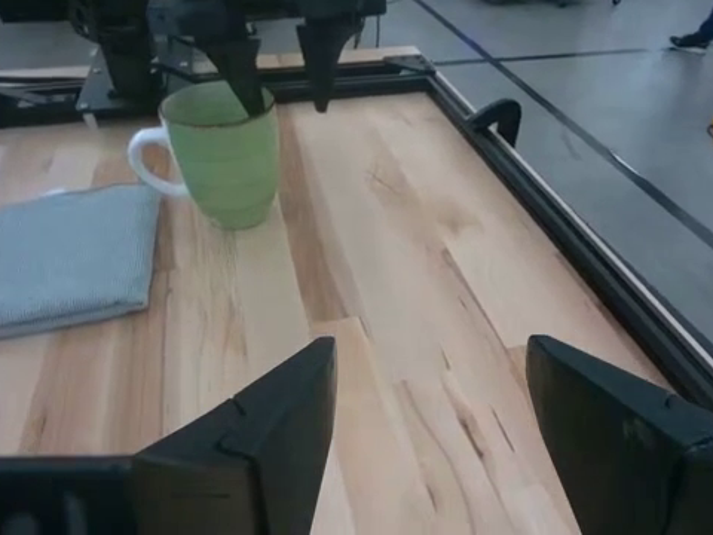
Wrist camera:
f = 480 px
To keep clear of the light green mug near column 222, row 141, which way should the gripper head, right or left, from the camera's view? right
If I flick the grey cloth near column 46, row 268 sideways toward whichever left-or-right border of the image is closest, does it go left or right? left
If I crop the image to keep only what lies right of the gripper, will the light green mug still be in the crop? no
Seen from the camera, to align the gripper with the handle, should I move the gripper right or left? left
